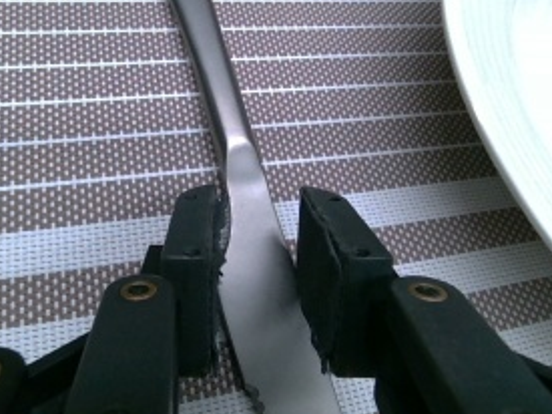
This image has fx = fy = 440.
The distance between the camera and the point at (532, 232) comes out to fourteen centimetres.
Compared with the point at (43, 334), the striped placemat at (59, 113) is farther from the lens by two centimetres.
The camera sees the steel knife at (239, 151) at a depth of eleven centimetres.
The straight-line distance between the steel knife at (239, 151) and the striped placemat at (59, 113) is five centimetres.
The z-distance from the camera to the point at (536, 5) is sixteen centimetres.
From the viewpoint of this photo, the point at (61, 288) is ten centimetres away.
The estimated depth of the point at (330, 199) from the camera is nine centimetres.
